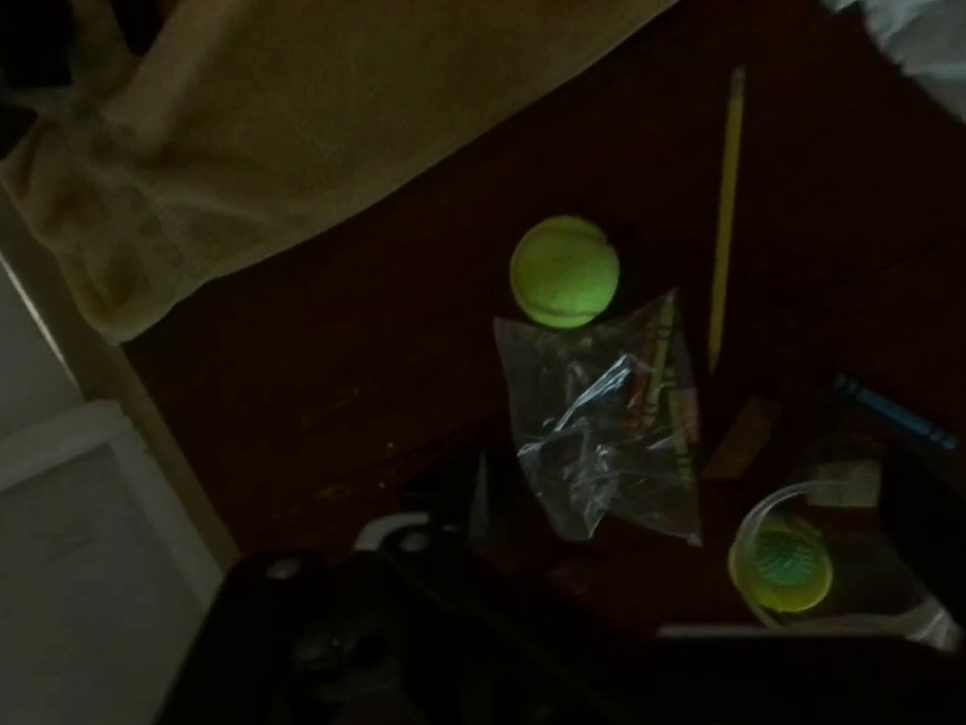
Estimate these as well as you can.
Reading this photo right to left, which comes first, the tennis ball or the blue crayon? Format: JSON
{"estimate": "the blue crayon"}

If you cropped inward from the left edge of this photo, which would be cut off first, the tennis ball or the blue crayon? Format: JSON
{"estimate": "the tennis ball"}

